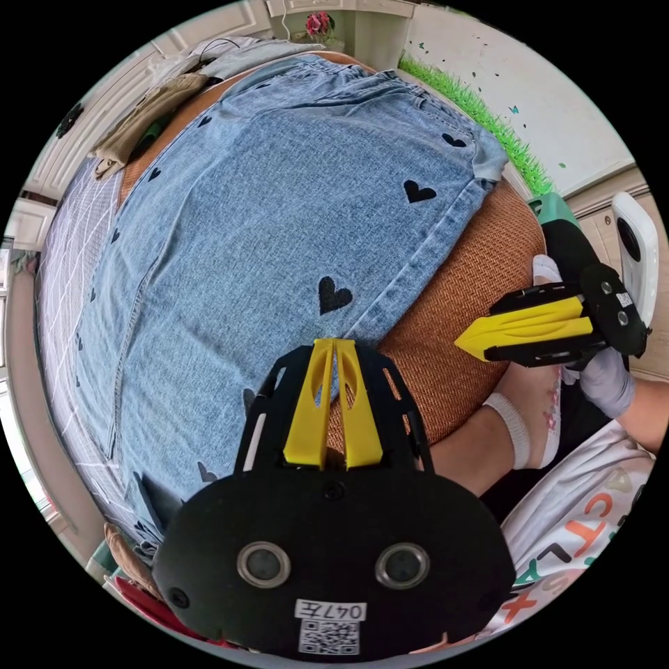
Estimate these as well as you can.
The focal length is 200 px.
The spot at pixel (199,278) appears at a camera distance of 377 millimetres.
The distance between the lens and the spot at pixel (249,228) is 360 millimetres.
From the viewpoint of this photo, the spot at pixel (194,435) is 402 millimetres away.
